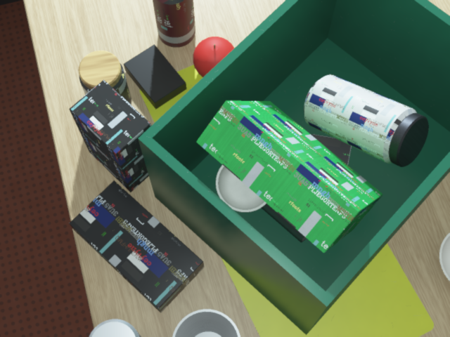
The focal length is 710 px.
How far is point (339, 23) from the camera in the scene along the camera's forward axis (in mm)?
1107

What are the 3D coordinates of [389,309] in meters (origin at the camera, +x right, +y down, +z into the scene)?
(0.233, 0.200, 1.007)

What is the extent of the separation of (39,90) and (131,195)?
1.219 meters

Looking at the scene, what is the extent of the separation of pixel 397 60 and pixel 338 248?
296 mm

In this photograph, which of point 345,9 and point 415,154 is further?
point 345,9

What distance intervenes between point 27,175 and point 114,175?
1087mm

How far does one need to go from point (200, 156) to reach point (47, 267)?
3.485ft

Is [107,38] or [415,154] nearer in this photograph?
[415,154]

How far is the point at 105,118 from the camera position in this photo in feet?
3.114

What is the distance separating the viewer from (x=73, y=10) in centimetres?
119.1

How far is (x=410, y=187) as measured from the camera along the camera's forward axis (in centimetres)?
107.1

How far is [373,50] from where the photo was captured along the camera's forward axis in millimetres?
1092

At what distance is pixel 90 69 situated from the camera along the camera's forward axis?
102.0 centimetres

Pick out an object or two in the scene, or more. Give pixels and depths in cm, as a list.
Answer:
- jar (365, 120): 89.6 cm

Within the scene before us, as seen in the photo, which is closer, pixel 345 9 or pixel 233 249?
pixel 233 249

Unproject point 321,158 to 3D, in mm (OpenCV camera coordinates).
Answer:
(120, -13, 878)

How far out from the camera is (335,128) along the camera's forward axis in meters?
0.931

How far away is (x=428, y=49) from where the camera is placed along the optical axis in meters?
0.991
